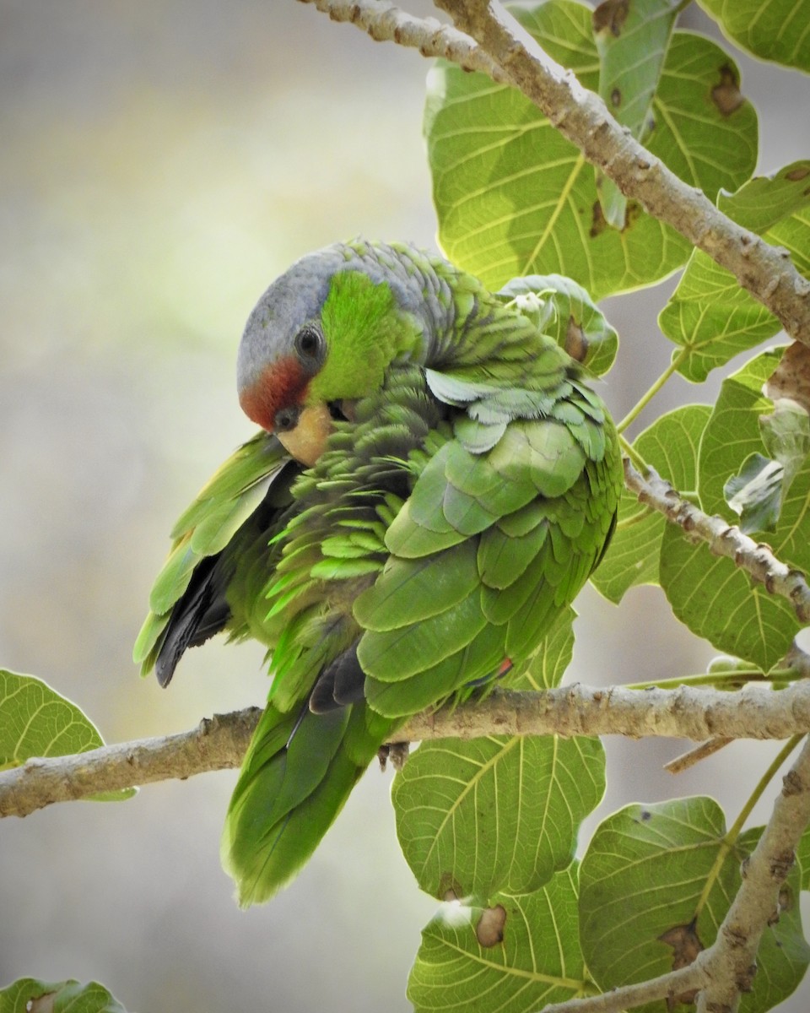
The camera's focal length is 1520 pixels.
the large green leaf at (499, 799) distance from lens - 59 cm
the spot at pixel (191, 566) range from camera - 49 cm
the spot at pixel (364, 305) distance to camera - 52 cm
